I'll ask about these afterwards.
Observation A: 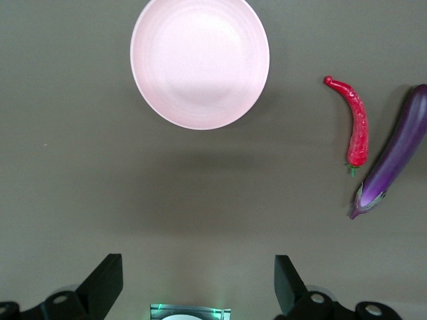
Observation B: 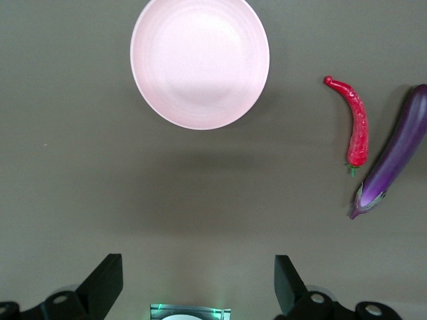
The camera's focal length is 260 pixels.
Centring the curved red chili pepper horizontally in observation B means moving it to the left.
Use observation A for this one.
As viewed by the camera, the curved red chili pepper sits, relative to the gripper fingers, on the right.
